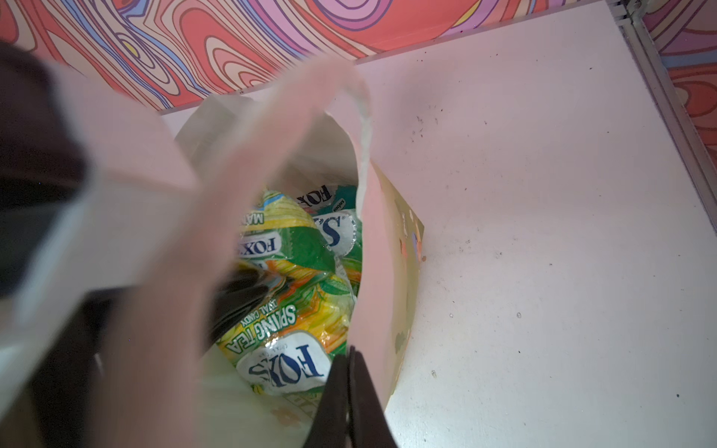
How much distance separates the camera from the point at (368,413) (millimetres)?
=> 64 millimetres
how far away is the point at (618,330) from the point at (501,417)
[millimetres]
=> 158 millimetres
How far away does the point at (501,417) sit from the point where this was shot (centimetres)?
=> 28.3 centimetres
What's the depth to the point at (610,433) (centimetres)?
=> 25.6 centimetres
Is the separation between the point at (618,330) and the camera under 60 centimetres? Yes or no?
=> yes
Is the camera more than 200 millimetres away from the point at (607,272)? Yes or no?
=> yes
